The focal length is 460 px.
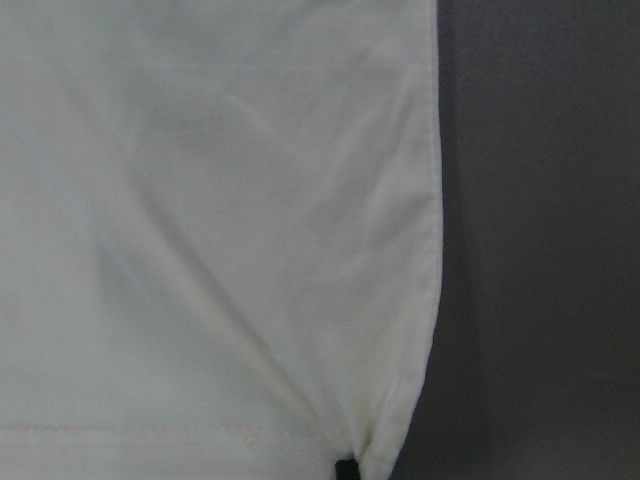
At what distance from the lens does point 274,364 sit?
0.147m

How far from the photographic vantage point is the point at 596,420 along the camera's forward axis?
0.479 feet

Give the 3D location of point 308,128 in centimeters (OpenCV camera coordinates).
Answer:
(-0.4, -3.3, 13.9)

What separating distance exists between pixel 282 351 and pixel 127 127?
8.5cm

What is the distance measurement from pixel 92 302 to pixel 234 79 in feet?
0.274

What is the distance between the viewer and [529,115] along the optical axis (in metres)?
0.138

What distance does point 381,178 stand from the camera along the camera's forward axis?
140 mm

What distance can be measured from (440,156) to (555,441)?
0.098 meters

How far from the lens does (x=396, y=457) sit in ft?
0.492

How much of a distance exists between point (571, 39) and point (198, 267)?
0.131m

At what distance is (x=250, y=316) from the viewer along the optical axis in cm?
14.6

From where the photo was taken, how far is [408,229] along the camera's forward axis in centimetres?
14.2

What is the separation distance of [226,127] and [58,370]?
9.9 centimetres

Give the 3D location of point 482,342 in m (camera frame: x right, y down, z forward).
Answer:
(0.051, 0.033, 0.146)

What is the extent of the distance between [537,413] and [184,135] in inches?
5.55

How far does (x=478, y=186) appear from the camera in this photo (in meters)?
0.141

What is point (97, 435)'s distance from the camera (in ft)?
0.510

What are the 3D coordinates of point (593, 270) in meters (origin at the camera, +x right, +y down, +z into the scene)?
(0.083, 0.010, 0.141)
